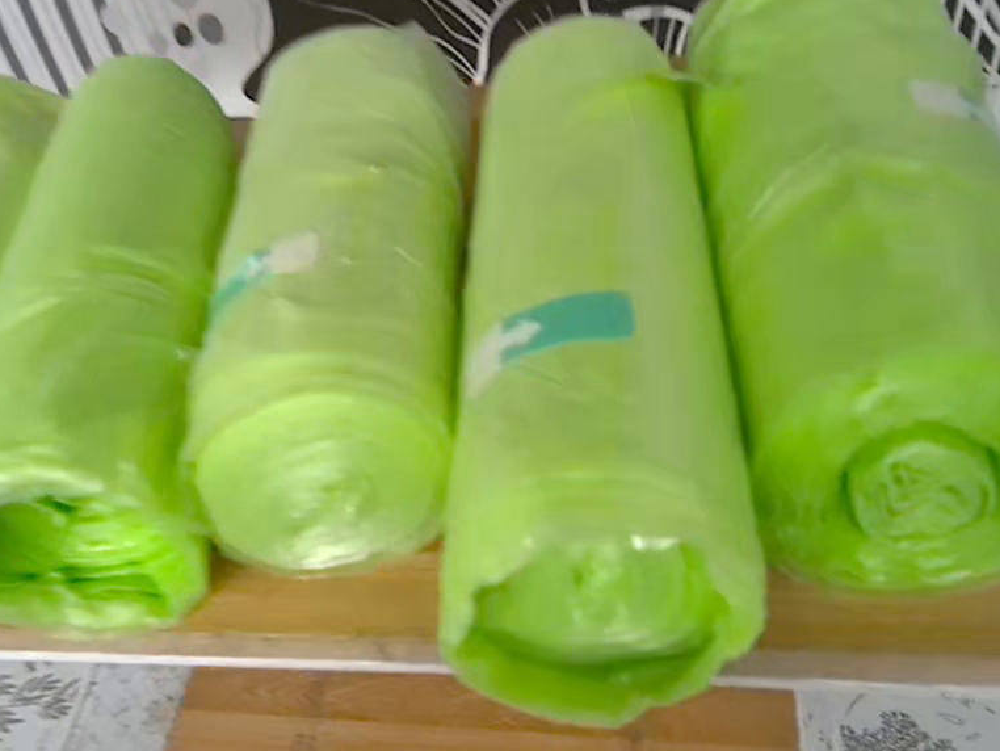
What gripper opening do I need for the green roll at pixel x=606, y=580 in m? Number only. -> 0.039
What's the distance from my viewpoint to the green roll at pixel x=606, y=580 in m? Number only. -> 0.128
